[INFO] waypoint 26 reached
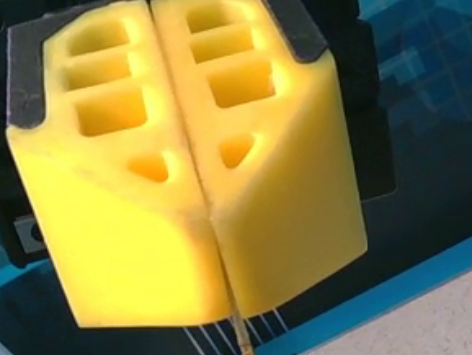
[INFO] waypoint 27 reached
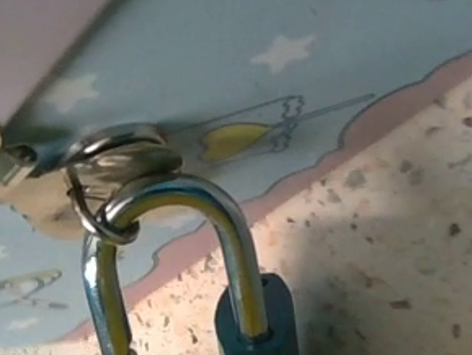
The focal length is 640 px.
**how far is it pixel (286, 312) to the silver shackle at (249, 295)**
Estimated: 9 mm.

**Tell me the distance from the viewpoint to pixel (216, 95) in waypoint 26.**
99 mm from the camera.

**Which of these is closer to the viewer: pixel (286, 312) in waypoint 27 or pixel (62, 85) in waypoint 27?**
Pixel (62, 85) in waypoint 27 is closer.

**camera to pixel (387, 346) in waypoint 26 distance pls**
The depth is 676 mm.

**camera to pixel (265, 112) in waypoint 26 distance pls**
Its depth is about 89 mm.

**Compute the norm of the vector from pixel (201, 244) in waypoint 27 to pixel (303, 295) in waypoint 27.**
22 mm or so.

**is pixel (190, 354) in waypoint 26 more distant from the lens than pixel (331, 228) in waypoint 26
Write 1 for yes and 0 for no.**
1

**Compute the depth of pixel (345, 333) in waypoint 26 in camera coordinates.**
Close to 756 mm.

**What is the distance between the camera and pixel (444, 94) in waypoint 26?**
730 mm from the camera.

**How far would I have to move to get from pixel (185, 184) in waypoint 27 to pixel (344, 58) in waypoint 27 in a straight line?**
I get 24 mm.

